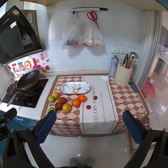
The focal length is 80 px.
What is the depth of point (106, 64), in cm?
83.4
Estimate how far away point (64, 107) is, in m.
0.522
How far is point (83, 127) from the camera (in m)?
0.547
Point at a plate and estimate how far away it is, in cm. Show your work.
Location: (75, 87)
Endpoints: (60, 88), (91, 87)
Apparent span = √((91 − 60)² + (88 − 87)²) = 31 px
Real span ≈ 28.0 cm
Distance from the camera = focal length × real span / apparent span = 80 × 28.0 / 31 = 72.3 cm
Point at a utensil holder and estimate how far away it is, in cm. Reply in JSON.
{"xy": [123, 75], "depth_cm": 65.9}
